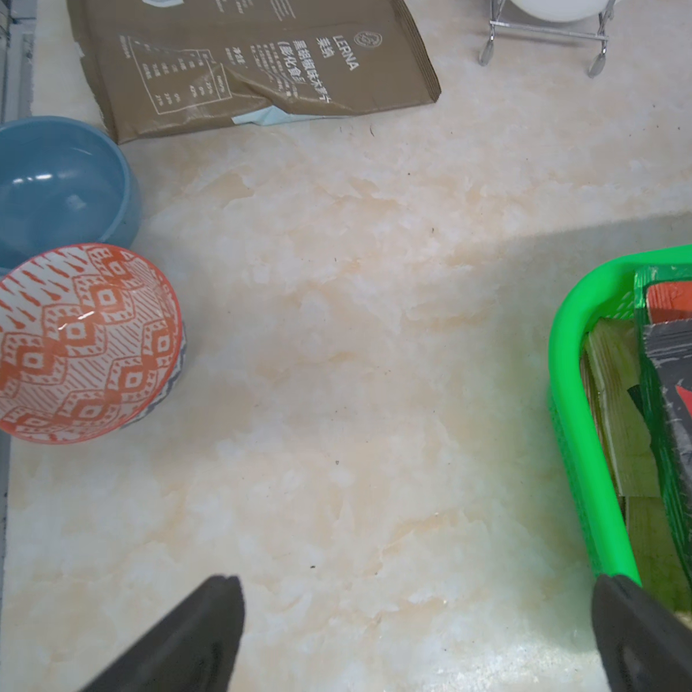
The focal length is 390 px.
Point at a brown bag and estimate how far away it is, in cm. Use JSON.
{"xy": [187, 66], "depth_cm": 30.6}
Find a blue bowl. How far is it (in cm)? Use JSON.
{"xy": [41, 188], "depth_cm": 28.6}
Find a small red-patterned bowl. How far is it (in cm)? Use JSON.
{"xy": [75, 342], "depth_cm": 25.7}
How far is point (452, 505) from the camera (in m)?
0.273
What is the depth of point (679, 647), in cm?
6.7
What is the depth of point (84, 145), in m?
0.281
